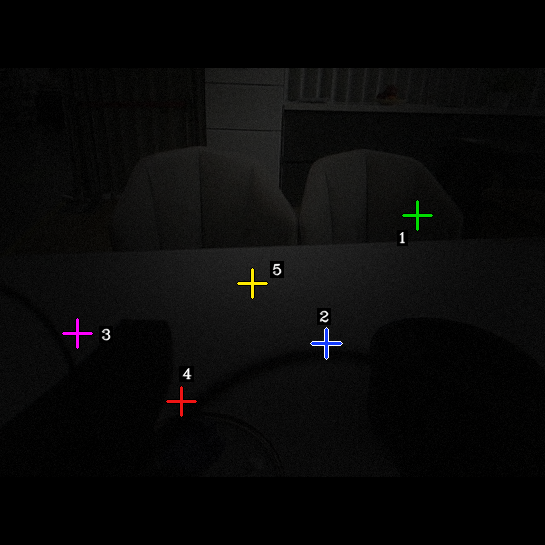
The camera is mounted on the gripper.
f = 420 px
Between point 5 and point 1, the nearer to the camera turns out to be point 5.
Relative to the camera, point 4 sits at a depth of 0.489 m.
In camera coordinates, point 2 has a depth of 0.602 m.
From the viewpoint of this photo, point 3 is 0.605 m away.
